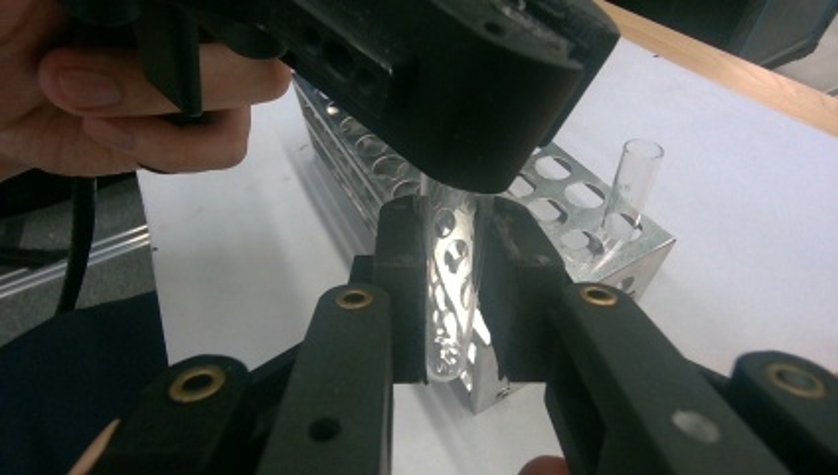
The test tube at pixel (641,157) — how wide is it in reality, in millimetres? About 15 mm, judging by the image.
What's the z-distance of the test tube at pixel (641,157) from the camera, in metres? The camera is 0.168 m from the test tube at pixel (641,157).
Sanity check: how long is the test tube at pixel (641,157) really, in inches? I'd say 1.9 in.
